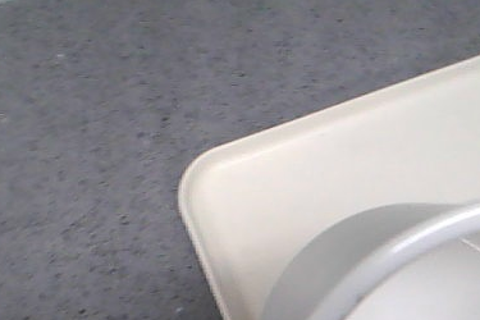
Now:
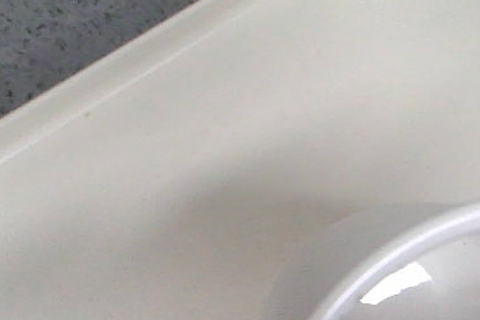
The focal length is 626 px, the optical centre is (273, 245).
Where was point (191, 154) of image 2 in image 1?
[373, 165]
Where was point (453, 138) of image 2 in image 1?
out of view
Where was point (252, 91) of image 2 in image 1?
[413, 138]
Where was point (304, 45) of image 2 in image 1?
[447, 119]
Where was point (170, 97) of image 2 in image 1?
[365, 134]
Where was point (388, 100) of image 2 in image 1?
out of view
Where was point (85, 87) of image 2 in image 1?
[319, 120]
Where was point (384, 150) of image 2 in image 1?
out of view
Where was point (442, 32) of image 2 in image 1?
out of view
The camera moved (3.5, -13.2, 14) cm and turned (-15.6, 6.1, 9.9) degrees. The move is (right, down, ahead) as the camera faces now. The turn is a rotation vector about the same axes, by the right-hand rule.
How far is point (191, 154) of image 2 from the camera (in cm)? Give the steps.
In image 1: (373, 165)
Lens distortion: small
Corrected for the turn = (373, 165) rotated by (15.6, -6.1, -9.9) degrees = (279, -28)
Shift in y = -28 - 154 = -182 px
Pixels from centre = -28 - 245 = -273 px
Depth = (focal length * move down - pixels from centre * move ahead) / shift = (626 * (-13.2) - (-273) * 14) / (-182) = (-8263.2 - (-3822)) / (-182) = -4441.2 / (-182) = 24.4 cm
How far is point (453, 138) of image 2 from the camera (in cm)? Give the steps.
In image 1: out of view, so can't triangulate
Estimated depth ≈ 25.8 cm
